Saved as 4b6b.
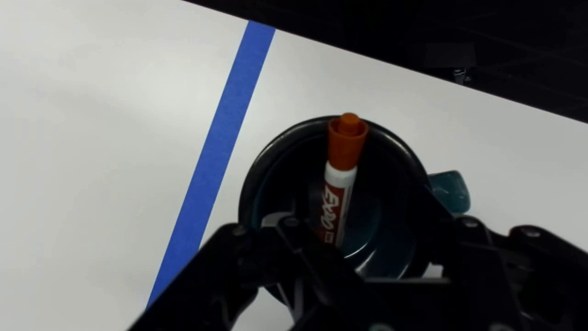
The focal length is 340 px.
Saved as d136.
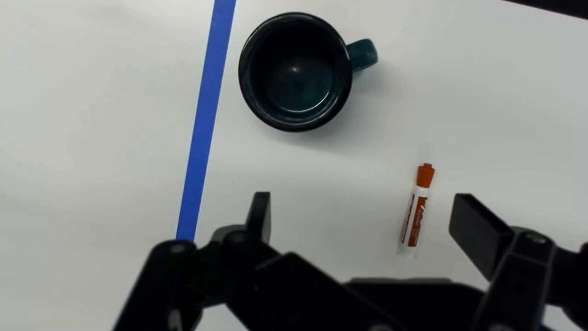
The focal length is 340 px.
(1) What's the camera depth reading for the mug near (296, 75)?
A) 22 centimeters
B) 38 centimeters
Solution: B
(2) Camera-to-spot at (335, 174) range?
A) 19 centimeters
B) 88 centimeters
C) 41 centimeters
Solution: C
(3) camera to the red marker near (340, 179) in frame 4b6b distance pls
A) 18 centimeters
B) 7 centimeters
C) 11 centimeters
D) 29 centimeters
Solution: A
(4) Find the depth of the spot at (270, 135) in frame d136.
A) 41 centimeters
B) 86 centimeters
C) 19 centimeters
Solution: A
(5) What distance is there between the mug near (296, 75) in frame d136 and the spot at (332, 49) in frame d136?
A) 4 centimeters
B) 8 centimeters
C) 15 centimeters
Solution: B
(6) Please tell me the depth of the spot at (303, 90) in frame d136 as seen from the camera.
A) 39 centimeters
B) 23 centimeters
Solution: A
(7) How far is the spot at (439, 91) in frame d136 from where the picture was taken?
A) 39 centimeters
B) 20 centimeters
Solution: A
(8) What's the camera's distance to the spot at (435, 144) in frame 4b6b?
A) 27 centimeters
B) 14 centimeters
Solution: A
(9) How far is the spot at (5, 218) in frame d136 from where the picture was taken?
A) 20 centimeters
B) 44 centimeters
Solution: B
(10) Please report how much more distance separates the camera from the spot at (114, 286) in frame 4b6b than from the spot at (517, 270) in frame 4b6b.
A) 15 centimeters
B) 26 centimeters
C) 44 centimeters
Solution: A
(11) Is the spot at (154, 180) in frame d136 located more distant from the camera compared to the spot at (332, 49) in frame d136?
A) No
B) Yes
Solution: B
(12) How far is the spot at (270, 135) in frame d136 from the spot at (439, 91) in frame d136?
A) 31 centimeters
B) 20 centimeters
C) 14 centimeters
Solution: B
